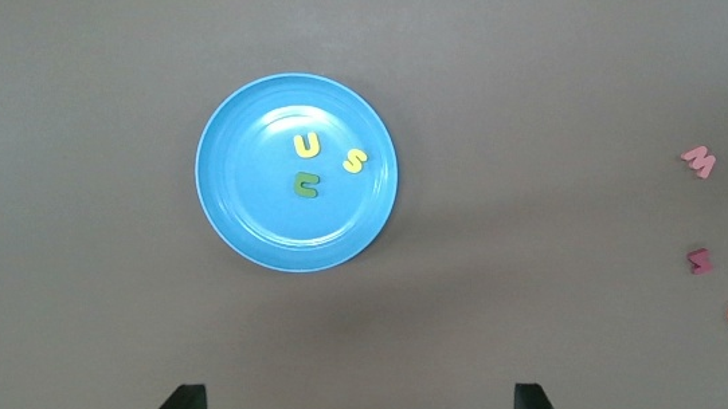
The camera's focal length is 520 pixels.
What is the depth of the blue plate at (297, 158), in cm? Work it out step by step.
Physical size ~ 19.7 cm
Edge pixels: (196, 172), (396, 172)
Size in pixels = 396 - 196 = 200 px
Distance from the camera = focal length * physical size / size in pixels = 520 * 19.7 / 200 = 51.2 cm
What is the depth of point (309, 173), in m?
0.528
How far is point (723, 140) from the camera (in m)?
0.551
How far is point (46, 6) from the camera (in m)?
0.498
